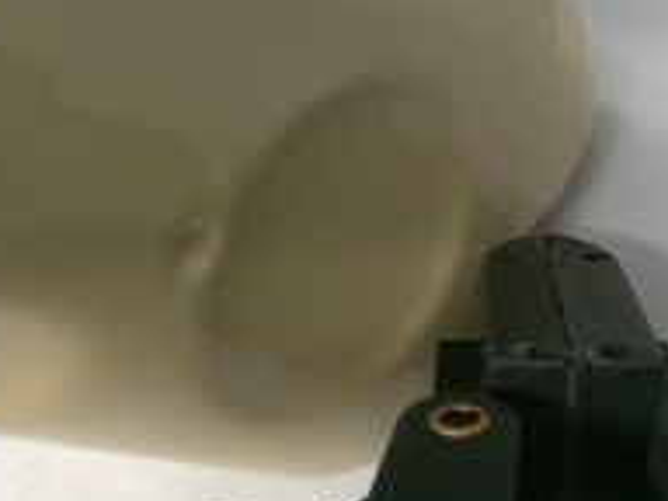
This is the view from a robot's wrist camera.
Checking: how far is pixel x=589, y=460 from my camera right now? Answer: It's 7.1 centimeters away.
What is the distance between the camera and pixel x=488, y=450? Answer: That's 6.3 centimeters.
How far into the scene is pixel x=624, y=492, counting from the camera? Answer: Approximately 7.1 centimeters.
